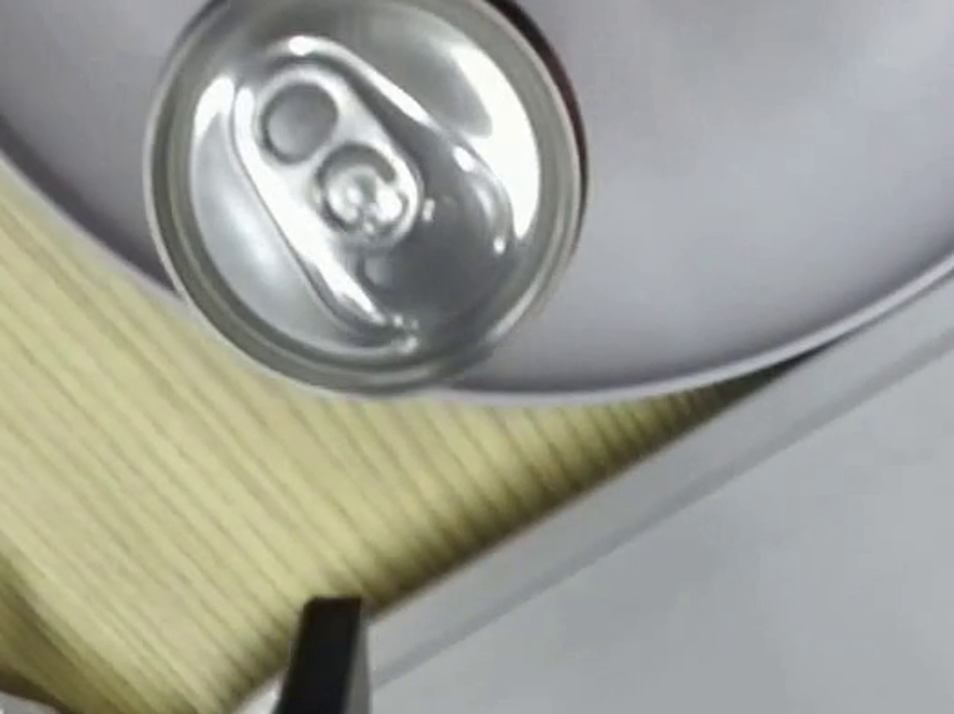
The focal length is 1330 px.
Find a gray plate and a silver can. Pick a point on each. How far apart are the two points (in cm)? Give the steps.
Gray plate: at (858, 28), depth: about 25.6 cm
Silver can: at (362, 128), depth: about 16.3 cm
Offset across the image: about 9.8 cm
Depth offset = 25.6 - 16.3 = 9.3 cm
Distance = sqrt(offset across the image^2 + depth offset^2) = sqrt(9.8^2 + 9.3^2) = 13.5 cm
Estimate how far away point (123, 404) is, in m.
0.286
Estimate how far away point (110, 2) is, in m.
0.253
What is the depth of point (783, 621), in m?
0.304
